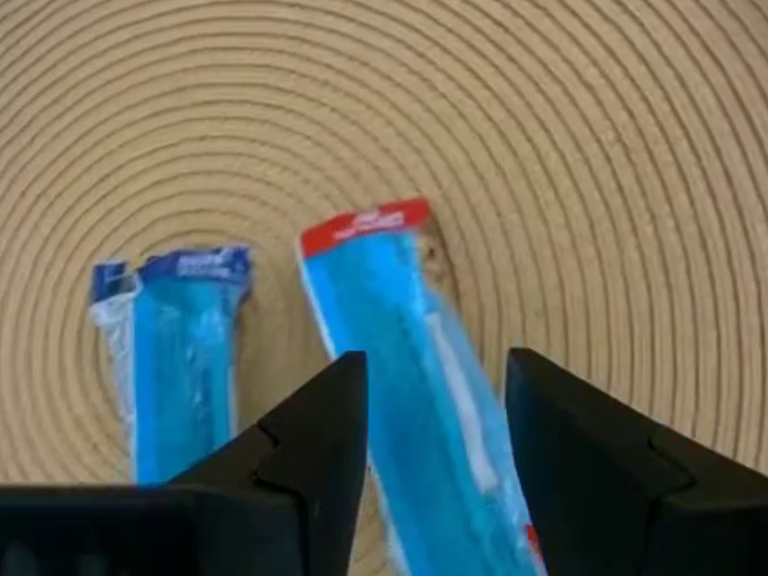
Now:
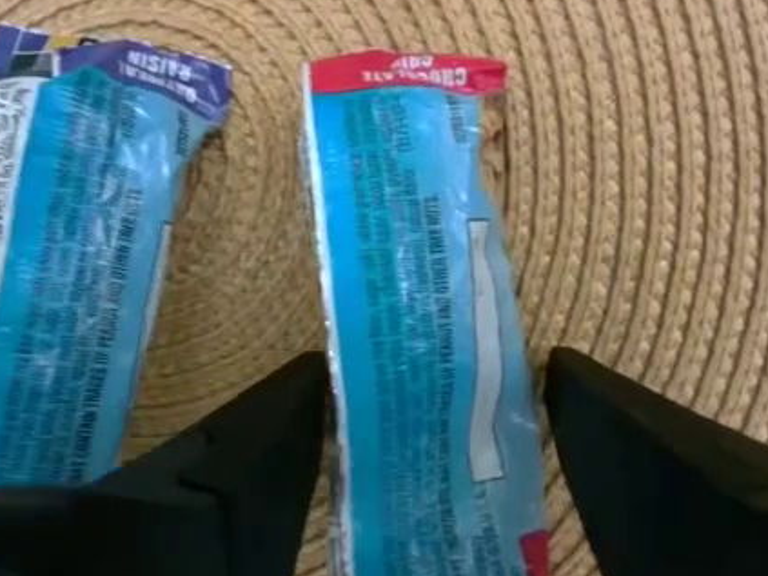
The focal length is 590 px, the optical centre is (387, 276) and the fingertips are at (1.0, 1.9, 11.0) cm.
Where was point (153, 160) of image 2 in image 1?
[211, 326]
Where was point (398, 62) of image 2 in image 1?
[356, 219]
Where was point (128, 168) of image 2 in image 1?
[197, 336]
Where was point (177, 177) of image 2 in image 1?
[228, 332]
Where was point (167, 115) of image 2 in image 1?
[214, 293]
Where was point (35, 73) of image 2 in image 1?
[126, 290]
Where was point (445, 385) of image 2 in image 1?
[437, 427]
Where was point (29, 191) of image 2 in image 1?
[141, 369]
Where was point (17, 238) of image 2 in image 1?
[140, 402]
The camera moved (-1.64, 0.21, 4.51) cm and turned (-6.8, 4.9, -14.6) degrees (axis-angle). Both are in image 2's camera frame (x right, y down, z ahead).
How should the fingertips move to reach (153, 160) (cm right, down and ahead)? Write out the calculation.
Same point in image 1: (211, 326)
Lens distortion: small
Without the rotation = (211, 326) rotated by (6.8, -4.9, 14.6) degrees = (156, 203)
Shift in y = 203 - 160 = 43 px
Pixels from centre = 203 - 276 = -73 px
Depth = (focal length * move down - pixels from centre * move ahead) / shift = (590 * 0.21 - (-73) * 4.51) / 43 = (123.9 - (-329.23)) / 43 = 453.13 / 43 = 10.5 cm
Right of the camera = (x - centre x) * depth / focal length = (153 - 387) * 10.5 / 590 = -4.2 cm
Down from the camera = (y - centre y) * depth / focal length = (160 - 276) * 10.5 / 590 = -2.1 cm
Offset = (right, down, depth) - fingertips = (-4.2, -2.1, 10.5) - (1.0, 1.9, 11.0) = (-5.2, -4.0, -0.5) cm
Between the fingers? no
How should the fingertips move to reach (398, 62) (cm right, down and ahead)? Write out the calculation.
Same point in image 1: (356, 219)
Lens distortion: small
Without the rotation = (356, 219) rotated by (6.8, -4.9, 14.6) degrees = (329, 135)
Shift in y = 135 - 62 = 73 px
Pixels from centre = 135 - 276 = -141 px
Depth = (focal length * move down - pixels from centre * move ahead) / shift = (590 * 0.21 - (-141) * 4.51) / 73 = (123.9 - (-635.91)) / 73 = 759.81 / 73 = 10.4 cm
Right of the camera = (x - centre x) * depth / focal length = (398 - 387) * 10.4 / 590 = 0.2 cm
Down from the camera = (y - centre y) * depth / focal length = (62 - 276) * 10.4 / 590 = -3.8 cm
Offset = (right, down, depth) - fingertips = (0.2, -3.8, 10.4) - (1.0, 1.9, 11.0) = (-0.8, -5.7, -0.6) cm
Between the fingers? no
